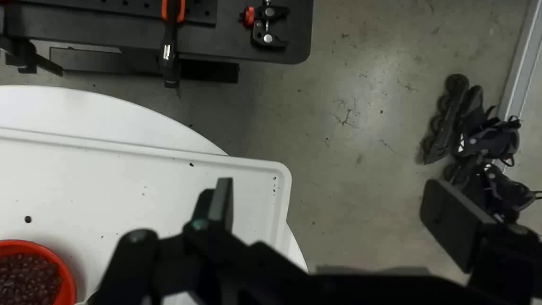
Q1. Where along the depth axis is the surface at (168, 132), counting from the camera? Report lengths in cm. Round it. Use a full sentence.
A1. Seen from the camera, the surface at (168, 132) lies at a depth of 55 cm.

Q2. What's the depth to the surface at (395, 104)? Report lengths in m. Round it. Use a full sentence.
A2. The distance between the lens and the surface at (395, 104) is 1.51 m.

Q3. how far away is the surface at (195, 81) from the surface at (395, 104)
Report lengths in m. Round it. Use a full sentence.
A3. Measured point to point, the surface at (395, 104) and the surface at (195, 81) are 0.85 m apart.

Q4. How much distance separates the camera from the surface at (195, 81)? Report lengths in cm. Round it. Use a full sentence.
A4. From where the picture was taken, the surface at (195, 81) is about 135 cm away.

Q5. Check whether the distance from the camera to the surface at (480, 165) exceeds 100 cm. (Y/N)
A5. Y

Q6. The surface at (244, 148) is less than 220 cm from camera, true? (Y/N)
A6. Y

